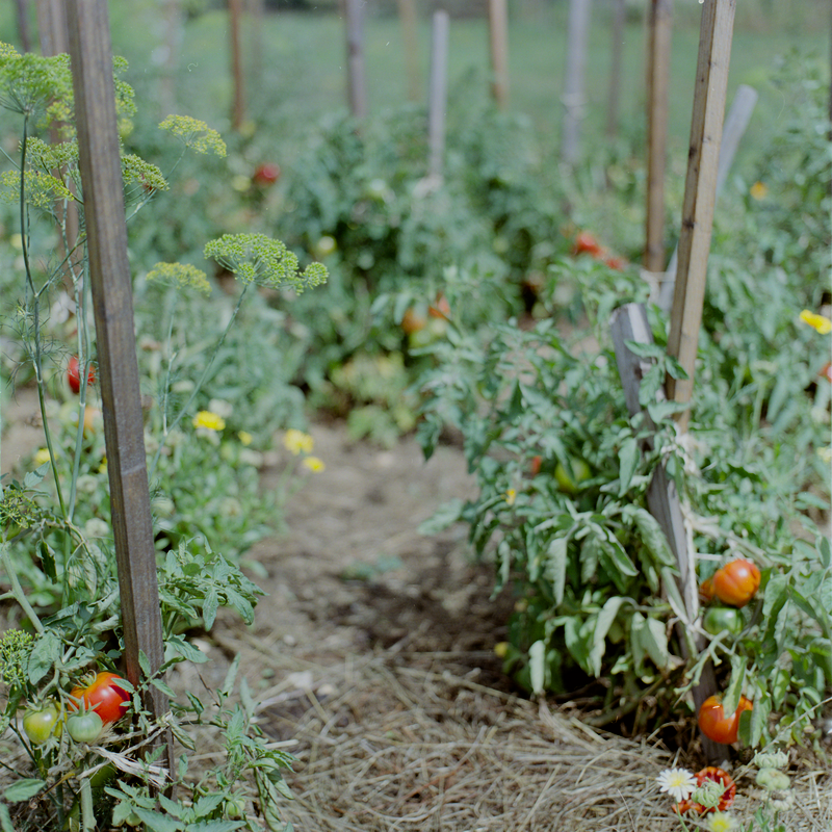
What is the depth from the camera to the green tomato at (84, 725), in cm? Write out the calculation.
Opposite edges: (66, 726), (103, 726)
Real size across the line of sight ≈ 4.8 cm
Size in pixels = 103 − 66 = 37 px
Focal length ≈ 730 px
Distance = focal length × real size / size in pixels = 730 × 4.8 / 37 = 94.7 cm
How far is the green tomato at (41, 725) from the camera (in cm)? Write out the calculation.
Opposite edges: (23, 730), (60, 721)
Real size across the line of sight ≈ 5.0 cm
Size in pixels = √((60 − 23)² + (730 − 721)²) = 38 px
Distance = focal length × real size / size in pixels = 730 × 5.0 / 38 = 96.1 cm
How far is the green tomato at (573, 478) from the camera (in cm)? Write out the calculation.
Opposite edges: (557, 482), (590, 468)
Real size across the line of sight ≈ 7.4 cm
Size in pixels = √((590 − 557)² + (482 − 468)²) = 36 px
Distance = focal length × real size / size in pixels = 730 × 7.4 / 36 = 150.1 cm
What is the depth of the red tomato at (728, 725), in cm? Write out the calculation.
Opposite edges: (699, 710), (752, 710)
Real size across the line of sight ≈ 9.1 cm
Size in pixels = 752 − 699 = 53 px
Distance = focal length × real size / size in pixels = 730 × 9.1 / 53 = 125.3 cm
